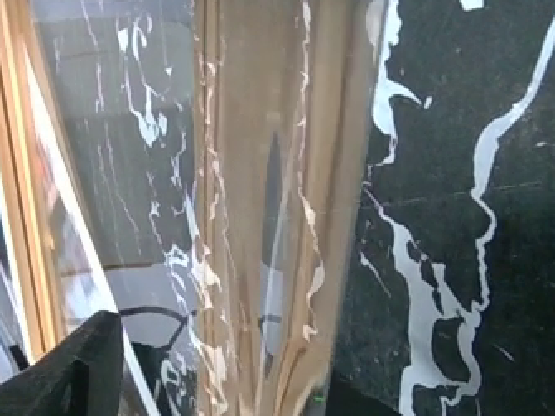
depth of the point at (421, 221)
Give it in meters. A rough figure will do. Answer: 0.14 m
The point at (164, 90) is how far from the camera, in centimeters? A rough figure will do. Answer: 22 cm
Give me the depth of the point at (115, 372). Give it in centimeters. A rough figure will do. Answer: 14 cm
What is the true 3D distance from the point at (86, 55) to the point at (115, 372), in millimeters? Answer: 162 mm
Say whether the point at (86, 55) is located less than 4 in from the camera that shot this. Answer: no
